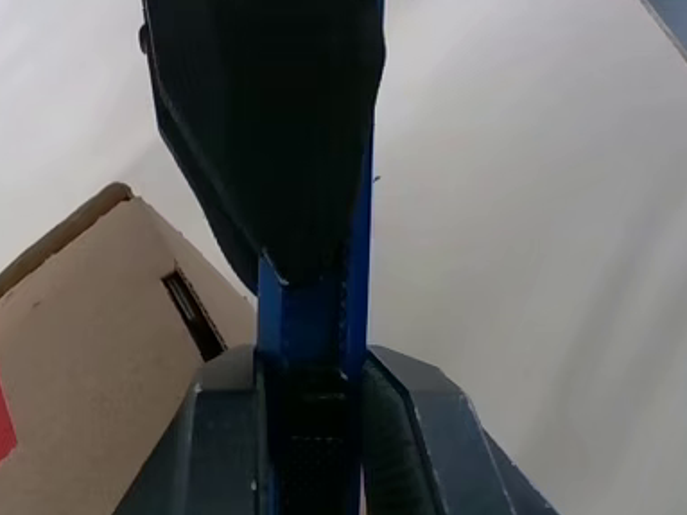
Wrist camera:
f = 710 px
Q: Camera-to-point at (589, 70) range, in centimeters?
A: 25.2
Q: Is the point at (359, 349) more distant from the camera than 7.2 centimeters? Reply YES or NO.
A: YES
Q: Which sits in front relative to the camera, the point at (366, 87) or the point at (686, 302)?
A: point at (366, 87)
